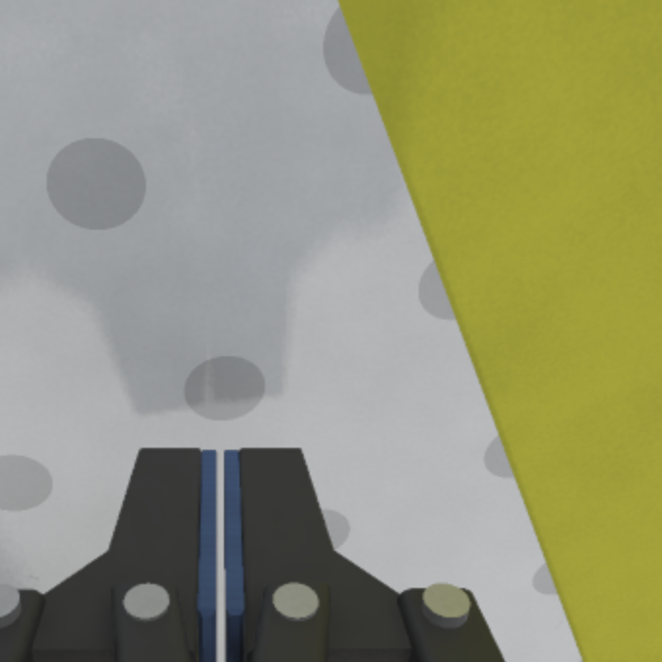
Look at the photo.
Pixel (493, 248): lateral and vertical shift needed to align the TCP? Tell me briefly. Approximately 1.5 inches right and 1.2 inches up.
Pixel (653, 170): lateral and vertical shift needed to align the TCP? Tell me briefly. Approximately 2.3 inches right and 1.6 inches up.
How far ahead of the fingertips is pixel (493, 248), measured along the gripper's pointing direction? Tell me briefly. Pixel (493, 248) is 0.7 inches ahead.
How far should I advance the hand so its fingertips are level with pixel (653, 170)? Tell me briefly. I'd say 0.8 inches.
